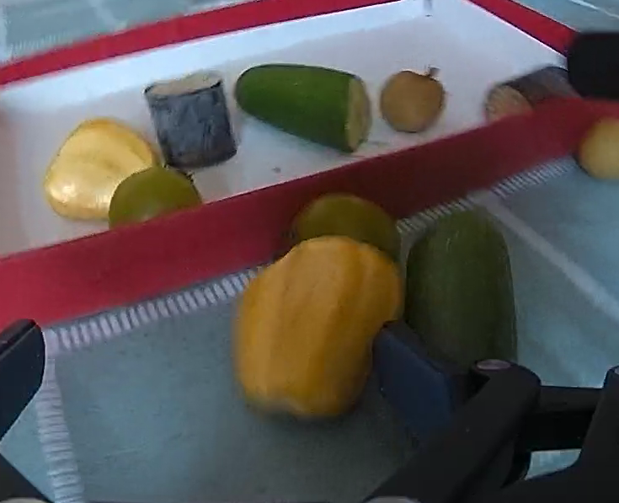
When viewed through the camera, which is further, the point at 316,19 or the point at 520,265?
the point at 316,19

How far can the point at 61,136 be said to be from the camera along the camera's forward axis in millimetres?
309

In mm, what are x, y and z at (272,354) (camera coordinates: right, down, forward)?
(-9, 25, 152)

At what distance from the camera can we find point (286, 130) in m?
0.29

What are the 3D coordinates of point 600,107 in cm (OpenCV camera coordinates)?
(13.6, -6.2, 26.4)

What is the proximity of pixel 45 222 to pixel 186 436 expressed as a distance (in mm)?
127

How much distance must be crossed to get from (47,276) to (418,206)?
0.14 meters

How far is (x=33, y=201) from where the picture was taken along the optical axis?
0.26 m

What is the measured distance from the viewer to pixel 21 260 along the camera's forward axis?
182mm

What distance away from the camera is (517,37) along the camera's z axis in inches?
13.76

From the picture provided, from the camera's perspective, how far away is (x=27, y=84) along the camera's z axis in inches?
12.77

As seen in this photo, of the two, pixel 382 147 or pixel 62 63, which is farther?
pixel 62 63

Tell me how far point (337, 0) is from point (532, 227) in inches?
8.75

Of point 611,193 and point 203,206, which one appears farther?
point 611,193

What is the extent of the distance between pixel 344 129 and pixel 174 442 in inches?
6.12

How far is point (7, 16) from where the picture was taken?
0.52 meters

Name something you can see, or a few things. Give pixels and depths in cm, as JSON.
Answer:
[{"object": "red box", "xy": [131, 266], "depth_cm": 20.1}]

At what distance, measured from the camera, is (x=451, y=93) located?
0.33 meters
